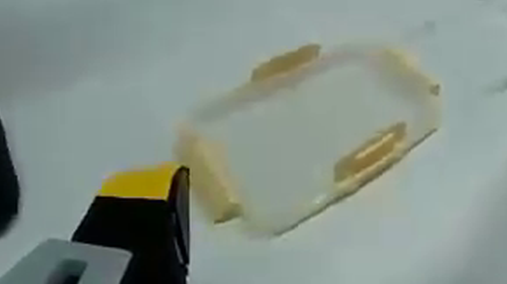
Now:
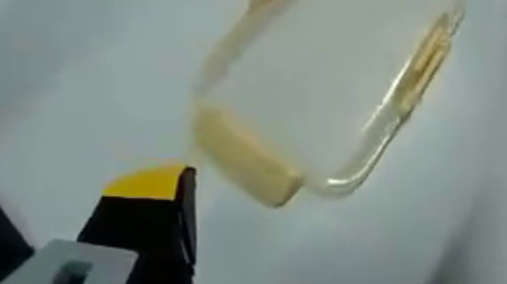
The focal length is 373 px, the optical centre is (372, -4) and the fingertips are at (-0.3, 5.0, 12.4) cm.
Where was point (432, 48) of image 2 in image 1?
[379, 148]
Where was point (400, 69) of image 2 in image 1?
[343, 153]
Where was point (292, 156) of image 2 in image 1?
[237, 189]
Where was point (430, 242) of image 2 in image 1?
out of view
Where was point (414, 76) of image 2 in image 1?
[355, 164]
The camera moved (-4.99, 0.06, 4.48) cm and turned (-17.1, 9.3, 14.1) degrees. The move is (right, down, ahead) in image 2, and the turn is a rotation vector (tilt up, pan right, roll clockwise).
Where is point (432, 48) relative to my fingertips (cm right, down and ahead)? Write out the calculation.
In image 1: (379, 148)
Lens distortion: small
Without the rotation = (379, 148) rotated by (17.1, -9.3, -14.1) degrees = (341, 32)
Parallax in x = 341 - 432 = -91 px
Pixels from centre = 341 - 372 = -31 px
Depth = (focal length × move right - pixels from centre × move ahead) / parallax = (373 × (-4.99) - (-31) × 4.48) / (-91) = (-1861.27 - (-138.88)) / (-91) = -1722.39 / (-91) = 18.9 cm
Right of the camera = (x - centre x) × depth / focal length = (432 - 372) × 18.9 / 373 = 3.0 cm
Down from the camera = (y - centre y) × depth / focal length = (48 - (-4)) × 18.9 / 373 = 2.6 cm
From the fingertips = (right, down, depth) - fingertips = (3.0, 2.6, 18.9) - (-0.3, 5.0, 12.4) = (3.3, -2.4, 6.5) cm
Would the fingertips close on that exact spot? no
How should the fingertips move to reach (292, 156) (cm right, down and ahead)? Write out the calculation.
In image 1: (237, 189)
Lens distortion: too large to triangulate
Depth by eye ≈ 17.0 cm
Right of the camera ≈ -4.0 cm
Down from the camera ≈ 7.9 cm
From the fingertips = (right, down, depth) - fingertips = (-4.0, 7.9, 17.0) - (-0.3, 5.0, 12.4) = (-3.7, 2.9, 4.6) cm
Would the fingertips close on that exact spot? no
